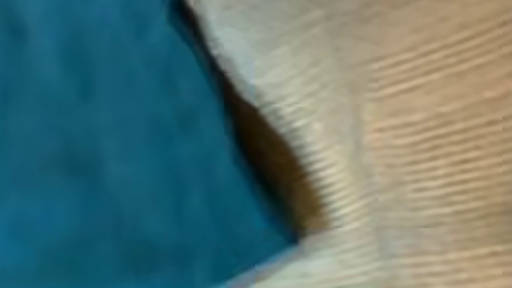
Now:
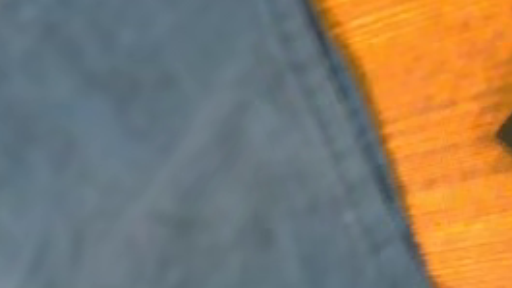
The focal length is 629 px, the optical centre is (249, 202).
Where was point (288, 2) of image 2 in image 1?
out of view
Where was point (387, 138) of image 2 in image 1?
out of view
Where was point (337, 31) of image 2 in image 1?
out of view
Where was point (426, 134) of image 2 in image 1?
out of view
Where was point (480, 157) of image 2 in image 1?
out of view
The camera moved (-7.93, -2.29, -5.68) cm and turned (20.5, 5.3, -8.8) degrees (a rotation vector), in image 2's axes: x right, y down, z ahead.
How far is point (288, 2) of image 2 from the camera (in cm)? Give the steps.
In image 1: out of view, so can't triangulate
Depth by eye ≈ 24.7 cm
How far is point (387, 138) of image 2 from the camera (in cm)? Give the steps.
In image 1: out of view, so can't triangulate
Depth by eye ≈ 22.5 cm
